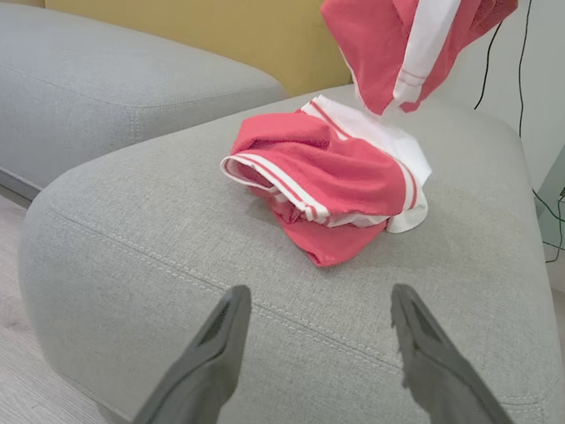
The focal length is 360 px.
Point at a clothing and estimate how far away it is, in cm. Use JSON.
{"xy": [334, 166], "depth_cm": 29.1}
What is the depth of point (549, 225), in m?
1.24
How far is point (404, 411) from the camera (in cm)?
26.6
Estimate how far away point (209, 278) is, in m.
0.30
